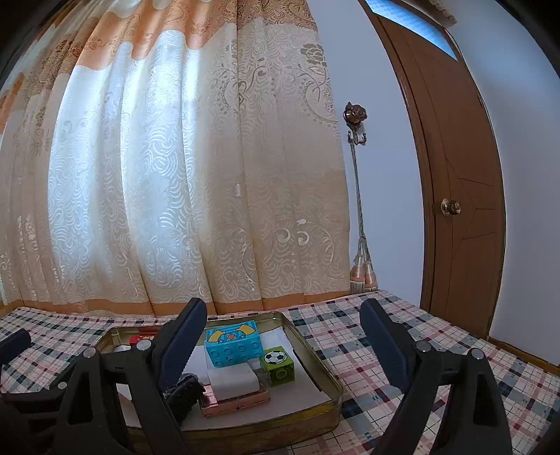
**Question:** Do you think pixel <293, 63> or the shallow gold metal tray at <322, 371> is closer to the camera?
**Answer:** The shallow gold metal tray at <322, 371>

**Question:** How much distance separates the camera from the tassel tieback at <362, 270>? (in m)
**Answer:** 0.518m

**Question:** For the brown door at <462, 196> and the white block at <233, 382>, how much farther from the camera is the first? (in m)
**Answer:** 0.434m

**Question:** What's the depth to the green football cube at <278, 361>? (in m)
**Answer:** 0.219m

